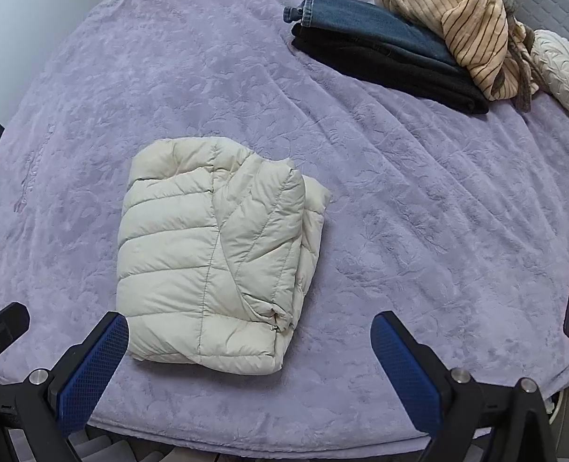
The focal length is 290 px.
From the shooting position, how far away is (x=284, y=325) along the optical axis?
11.13 inches

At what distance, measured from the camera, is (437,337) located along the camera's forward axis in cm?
31.5

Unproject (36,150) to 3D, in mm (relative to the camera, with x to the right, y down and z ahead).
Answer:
(-588, -200, 483)

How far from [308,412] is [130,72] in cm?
78.1

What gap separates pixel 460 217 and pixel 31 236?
2.525 ft

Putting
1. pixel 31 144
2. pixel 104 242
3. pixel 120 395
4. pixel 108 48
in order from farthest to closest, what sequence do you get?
1. pixel 108 48
2. pixel 31 144
3. pixel 104 242
4. pixel 120 395

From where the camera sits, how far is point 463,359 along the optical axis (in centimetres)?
30.1

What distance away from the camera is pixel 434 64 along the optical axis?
0.460 meters

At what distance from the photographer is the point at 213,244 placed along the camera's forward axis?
29.2 centimetres

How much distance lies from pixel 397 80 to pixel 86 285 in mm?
646

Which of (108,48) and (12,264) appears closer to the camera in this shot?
(12,264)

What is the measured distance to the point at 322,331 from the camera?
1.079 feet

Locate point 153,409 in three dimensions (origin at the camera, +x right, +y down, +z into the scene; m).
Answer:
(-0.155, 0.222, 0.281)

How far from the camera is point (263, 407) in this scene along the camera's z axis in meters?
0.286

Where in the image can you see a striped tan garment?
(463,2)

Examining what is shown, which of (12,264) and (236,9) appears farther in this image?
(236,9)

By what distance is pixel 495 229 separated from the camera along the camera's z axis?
1.282ft

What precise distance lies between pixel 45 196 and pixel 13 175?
0.187m
